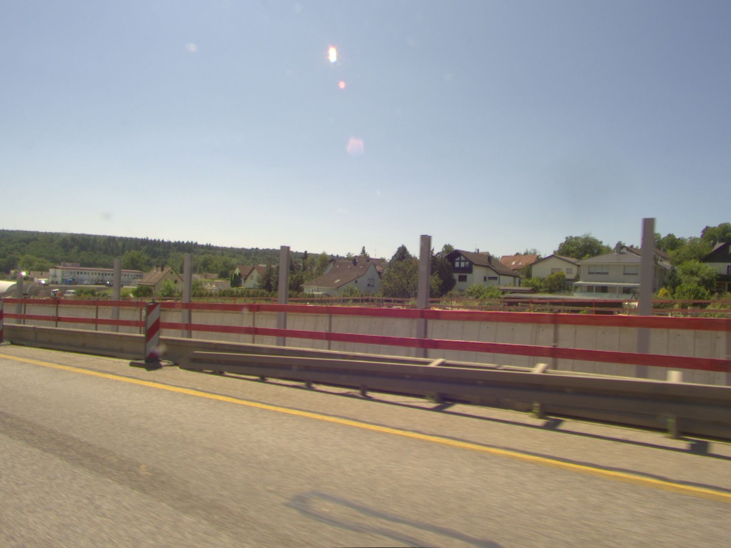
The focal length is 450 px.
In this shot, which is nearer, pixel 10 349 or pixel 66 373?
pixel 66 373

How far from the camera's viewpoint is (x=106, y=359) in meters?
9.51

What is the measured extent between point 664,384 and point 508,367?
364 inches

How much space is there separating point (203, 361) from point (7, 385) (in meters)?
2.77

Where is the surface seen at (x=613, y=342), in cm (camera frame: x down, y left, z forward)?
(417, -1565, 2754)

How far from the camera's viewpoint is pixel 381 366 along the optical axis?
3693 centimetres

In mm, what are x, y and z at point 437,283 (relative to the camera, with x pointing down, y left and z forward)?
(1513, -11849, 73398)

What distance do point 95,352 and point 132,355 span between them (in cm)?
149

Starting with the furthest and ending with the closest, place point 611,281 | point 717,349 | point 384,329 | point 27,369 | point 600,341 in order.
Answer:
point 611,281, point 384,329, point 600,341, point 717,349, point 27,369

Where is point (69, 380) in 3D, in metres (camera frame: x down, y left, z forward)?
(1.64, 4.73, 7.36)

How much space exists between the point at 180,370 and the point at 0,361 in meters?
4.04

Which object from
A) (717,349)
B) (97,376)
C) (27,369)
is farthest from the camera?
(717,349)

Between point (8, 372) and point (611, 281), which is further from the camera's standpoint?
point (611, 281)

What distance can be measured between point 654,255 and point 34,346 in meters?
14.5

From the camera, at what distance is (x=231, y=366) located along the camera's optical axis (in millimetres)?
7715

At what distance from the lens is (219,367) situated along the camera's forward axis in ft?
25.9

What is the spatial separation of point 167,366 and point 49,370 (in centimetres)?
198

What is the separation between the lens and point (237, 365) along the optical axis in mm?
7622

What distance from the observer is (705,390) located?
24410mm

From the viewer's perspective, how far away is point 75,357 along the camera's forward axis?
9824mm

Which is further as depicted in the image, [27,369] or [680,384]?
[680,384]

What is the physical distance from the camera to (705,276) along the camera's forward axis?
196 ft

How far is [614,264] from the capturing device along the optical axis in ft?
219
